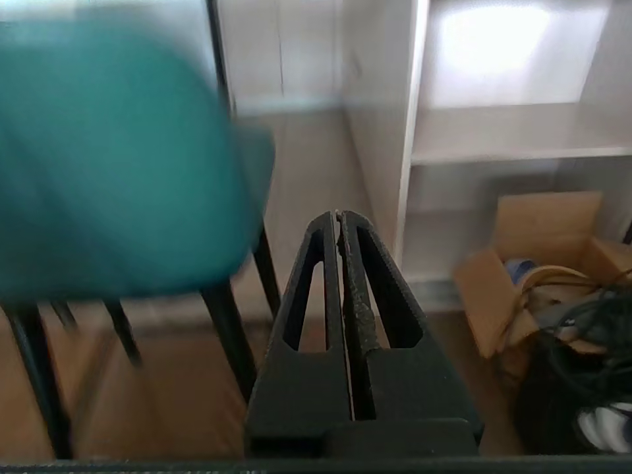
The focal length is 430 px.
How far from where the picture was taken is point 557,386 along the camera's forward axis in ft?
2.187

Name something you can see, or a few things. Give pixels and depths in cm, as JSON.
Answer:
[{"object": "open cardboard box", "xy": [538, 257], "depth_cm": 108.2}, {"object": "teal stool", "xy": [57, 157], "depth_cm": 32.5}]

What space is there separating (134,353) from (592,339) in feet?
3.236

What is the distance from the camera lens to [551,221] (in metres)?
1.028

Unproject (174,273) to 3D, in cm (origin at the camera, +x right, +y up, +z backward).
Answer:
(-14.6, -3.8, -43.7)

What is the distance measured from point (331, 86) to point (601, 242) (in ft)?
6.258

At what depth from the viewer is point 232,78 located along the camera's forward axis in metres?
2.552

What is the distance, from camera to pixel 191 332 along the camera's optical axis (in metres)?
1.138

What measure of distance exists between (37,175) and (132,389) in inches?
32.07

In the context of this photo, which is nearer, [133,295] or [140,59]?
[140,59]

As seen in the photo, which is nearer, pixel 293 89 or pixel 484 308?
pixel 484 308

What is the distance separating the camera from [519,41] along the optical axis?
3.610ft

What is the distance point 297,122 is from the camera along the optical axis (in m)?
2.446

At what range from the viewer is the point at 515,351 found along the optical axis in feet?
2.752

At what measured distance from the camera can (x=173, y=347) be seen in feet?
3.617

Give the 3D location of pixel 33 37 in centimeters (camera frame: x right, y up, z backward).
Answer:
(-18.3, 13.0, -26.7)

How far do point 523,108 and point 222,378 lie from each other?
1.057 m
